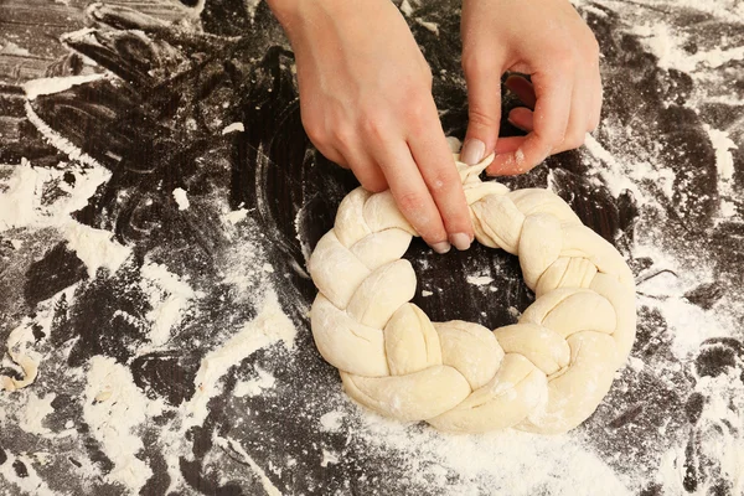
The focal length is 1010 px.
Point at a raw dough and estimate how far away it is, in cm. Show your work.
Pixel: (470, 354)
Opposite edges: (316, 301), (634, 331)
Size in pixels = sqrt((634 - 316)**2 + (331 - 301)**2) = 319 px
True size ~ 20.0 cm
Distance = focal length * true size / size in pixels = 1010 * 20.0 / 319 = 63.3 cm
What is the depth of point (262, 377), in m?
0.661
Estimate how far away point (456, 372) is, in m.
0.619
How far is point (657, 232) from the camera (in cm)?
71.3
